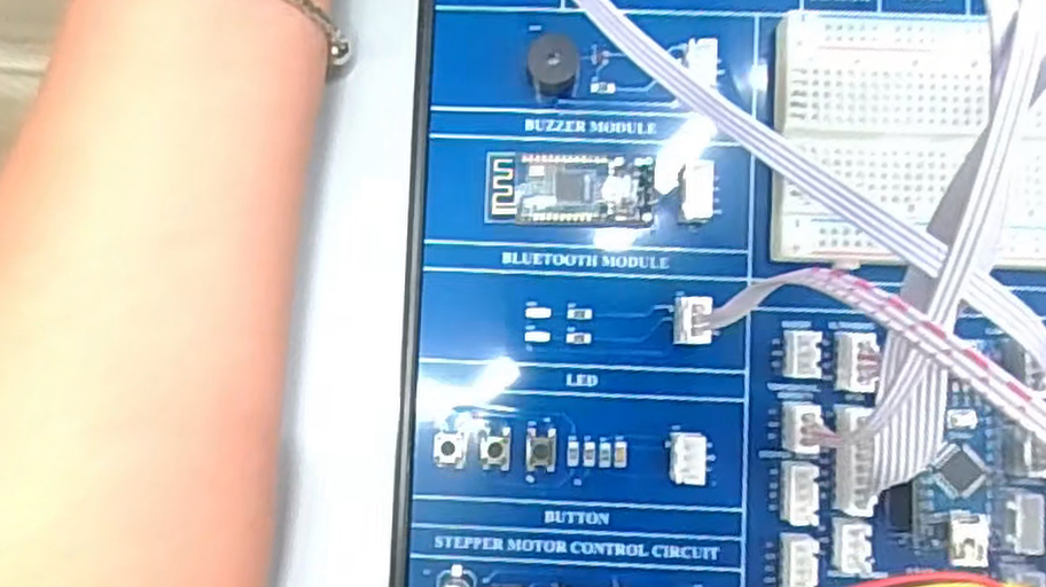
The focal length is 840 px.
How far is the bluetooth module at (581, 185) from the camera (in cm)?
19.1
